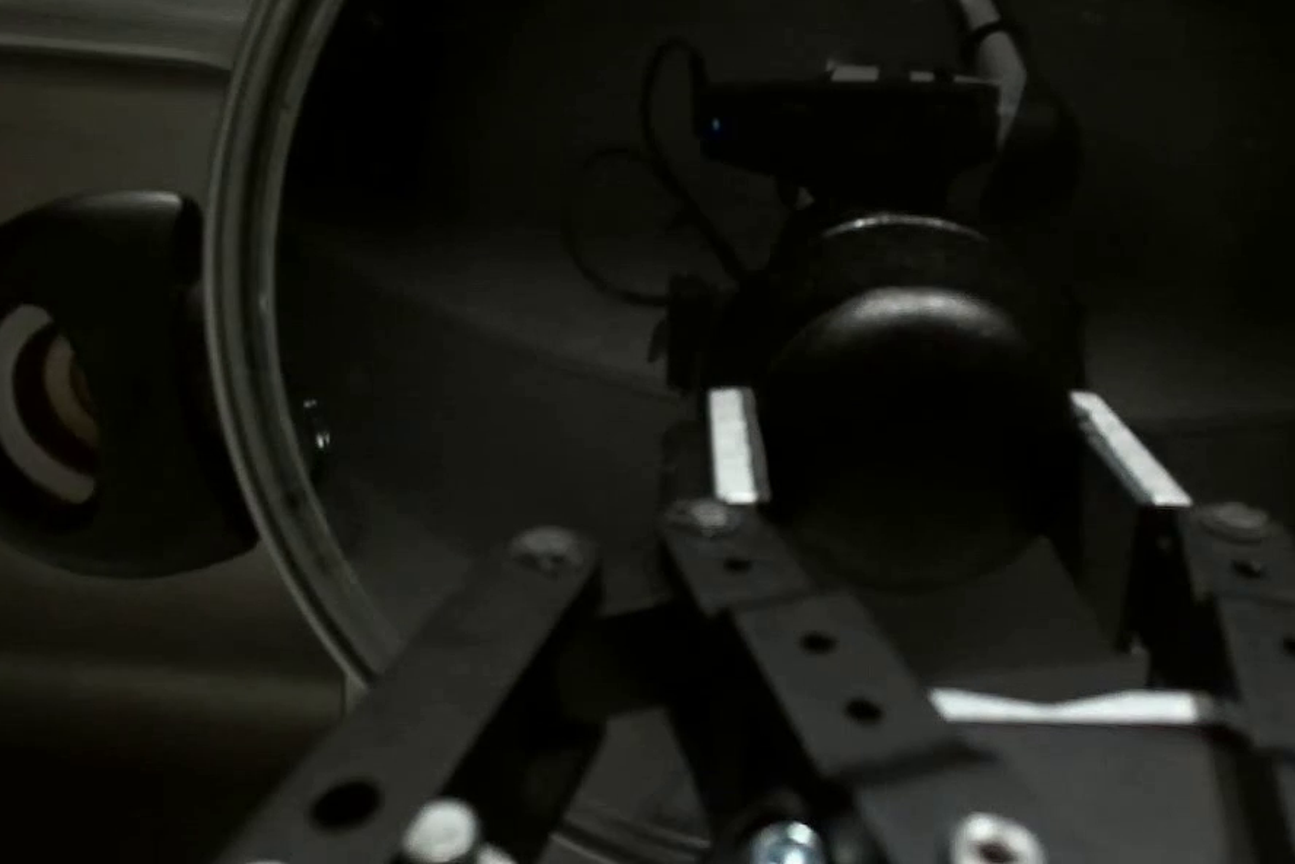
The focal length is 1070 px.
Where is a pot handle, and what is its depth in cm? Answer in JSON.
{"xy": [75, 299], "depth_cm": 21.3}
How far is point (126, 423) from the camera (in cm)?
21.9
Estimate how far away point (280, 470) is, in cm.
22.1
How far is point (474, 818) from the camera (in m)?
0.088
